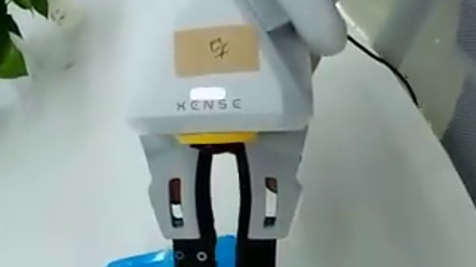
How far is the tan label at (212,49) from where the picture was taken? 9.0cm
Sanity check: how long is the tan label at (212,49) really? 2.5cm
